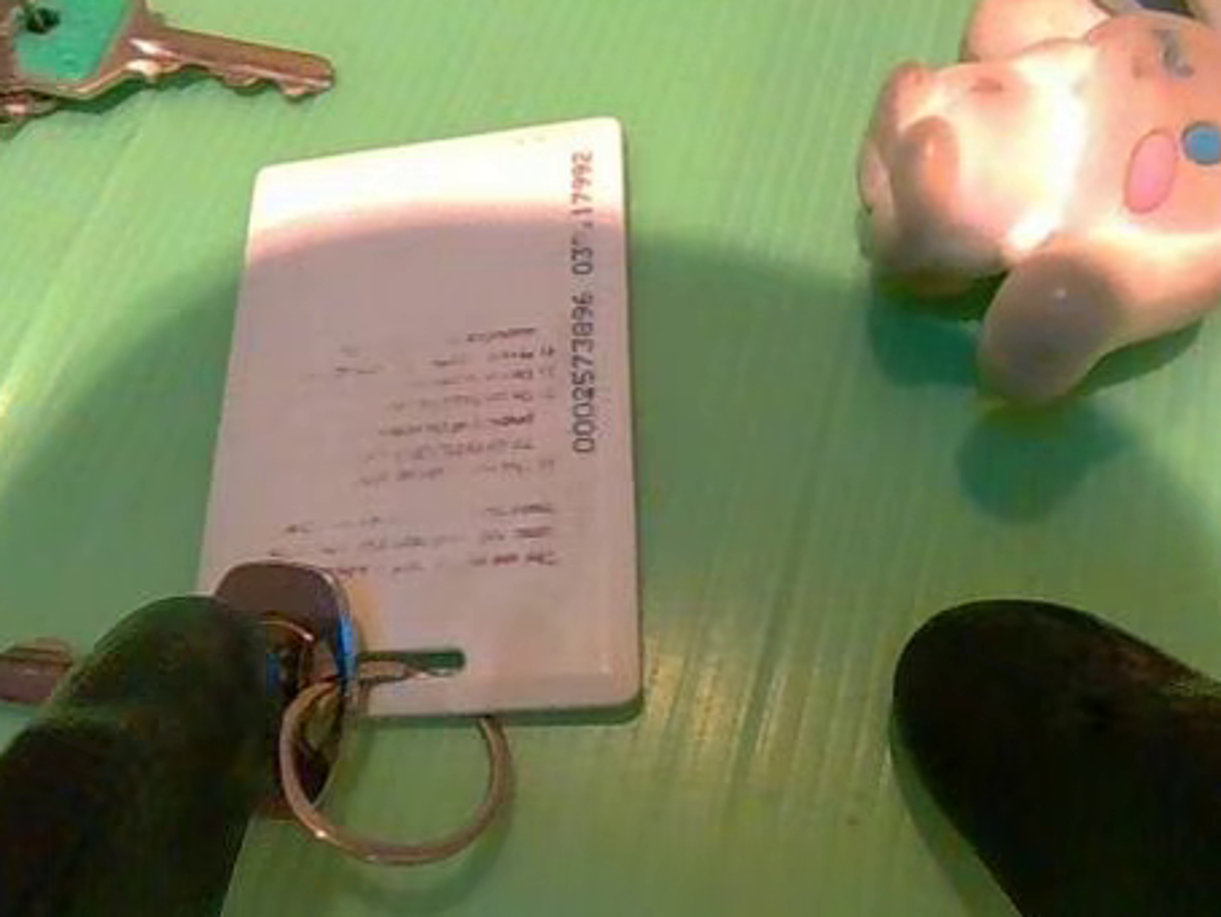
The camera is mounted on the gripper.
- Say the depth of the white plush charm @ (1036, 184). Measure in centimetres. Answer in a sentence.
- The depth of the white plush charm @ (1036, 184) is 10.4 centimetres.
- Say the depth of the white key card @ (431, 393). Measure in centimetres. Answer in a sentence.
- The depth of the white key card @ (431, 393) is 12.3 centimetres.
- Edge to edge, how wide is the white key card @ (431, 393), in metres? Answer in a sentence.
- The real-world width of the white key card @ (431, 393) is close to 0.048 metres.
